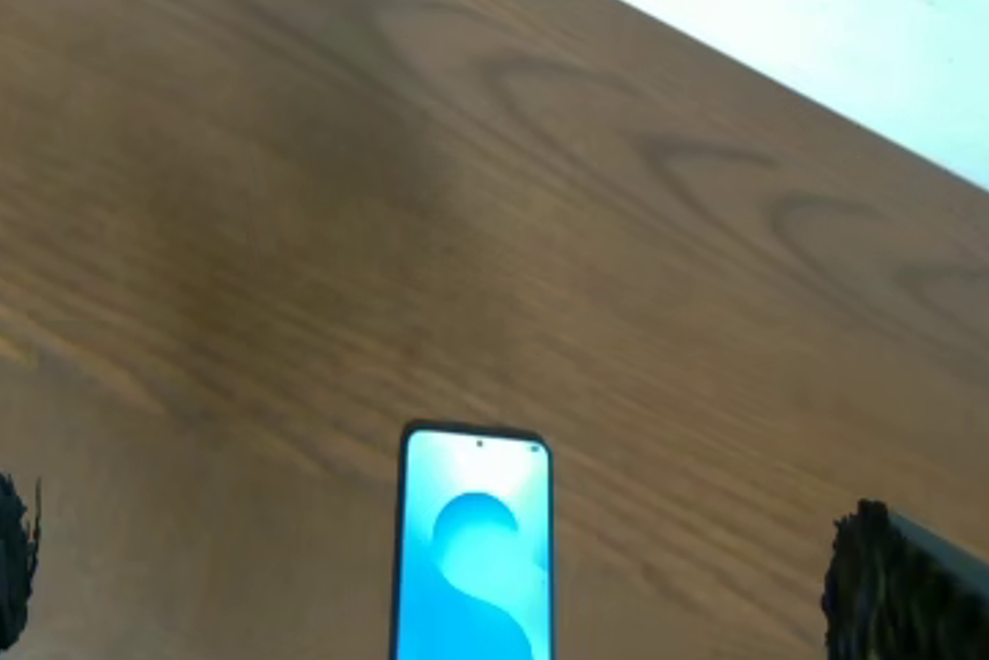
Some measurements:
Operator: Align with the phone: left or right?
Robot: Right.
Operator: Still short of the phone after the jaws advance 16 centimetres straight ahead?
Robot: Yes.
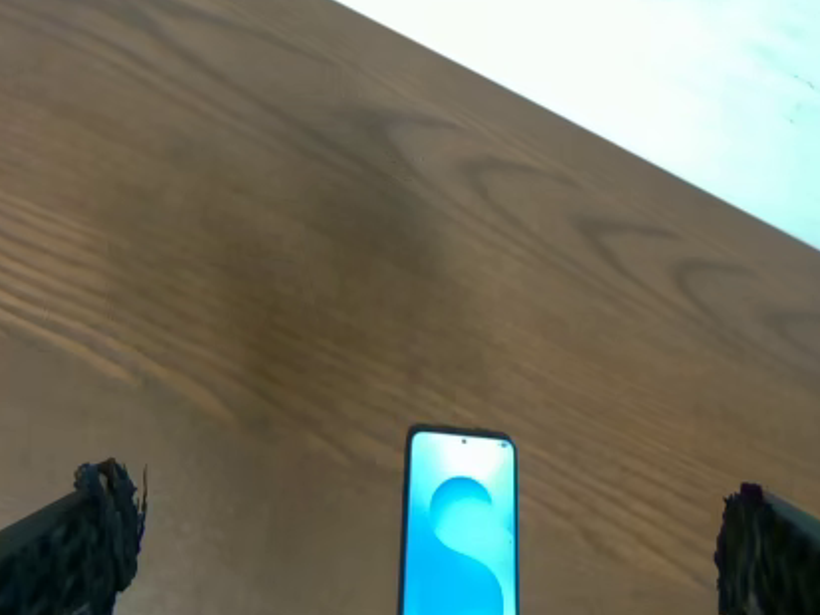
Operator: Align with the phone: left or right?
Robot: Right.
Operator: Still short of the phone after the jaws advance 10 centimetres straight ahead?
Robot: Yes.
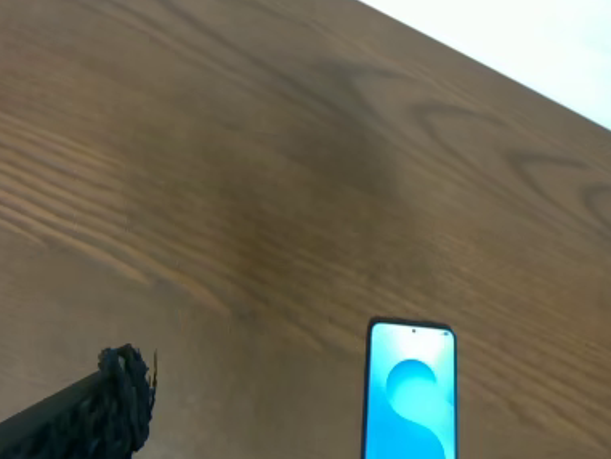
Operator: Align with the phone: left or right?
Robot: Right.
Operator: Still short of the phone after the jaws advance 40 centimetres straight ahead?
Robot: No.
